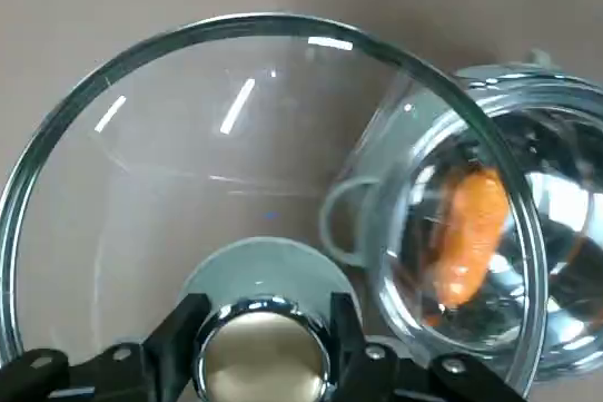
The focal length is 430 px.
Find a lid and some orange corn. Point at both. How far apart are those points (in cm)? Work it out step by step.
Lid: pixel (209, 138), depth: about 38.3 cm
Orange corn: pixel (476, 211), depth: about 35.0 cm
Offset in the image plane: about 23.2 cm
Depth offset = 38.3 - 35.0 = 3.3 cm
Straight-line distance = sqrt(offset in the image plane^2 + depth offset^2) = sqrt(23.2^2 + 3.3^2) = 23.4 cm
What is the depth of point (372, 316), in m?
0.39
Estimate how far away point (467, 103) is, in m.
0.20
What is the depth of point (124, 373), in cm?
9.6
